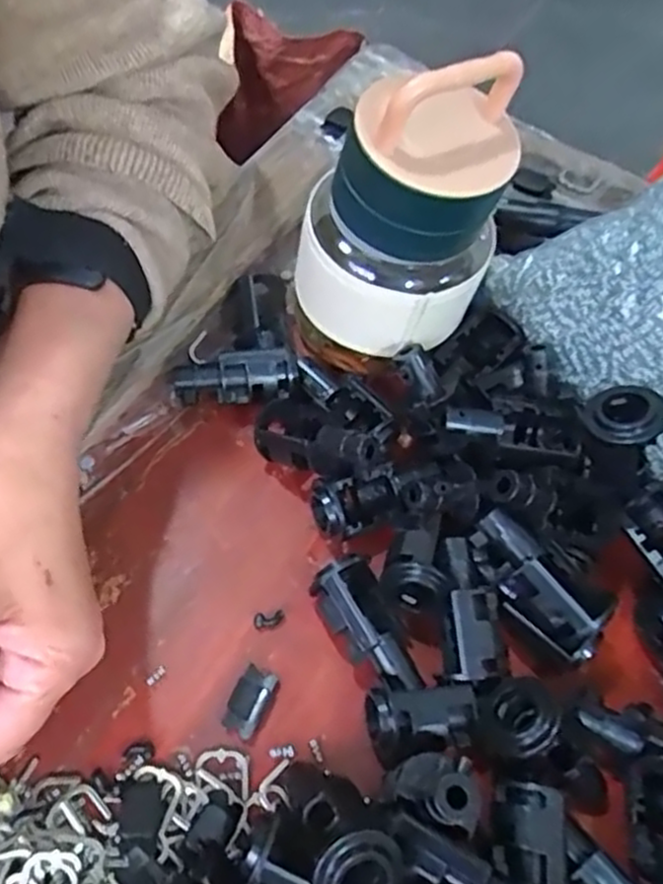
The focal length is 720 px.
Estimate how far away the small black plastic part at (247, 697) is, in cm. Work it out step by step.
Edges: (273, 673), (239, 738)
True size ≈ 2.7 cm
Size in the image = √((273 − 239)² + (738 − 673)²) = 73 px
Distance from the camera = focal length × true size / size in the image = 720 × 2.7 / 73 = 26.6 cm
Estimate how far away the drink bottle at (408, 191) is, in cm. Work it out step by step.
Edges: (447, 66), (358, 371)
True size ≈ 12.5 cm
Size in the image = √((447 − 358)² + (371 − 66)²) = 318 px
Distance from the camera = focal length × true size / size in the image = 720 × 12.5 / 318 = 28.3 cm
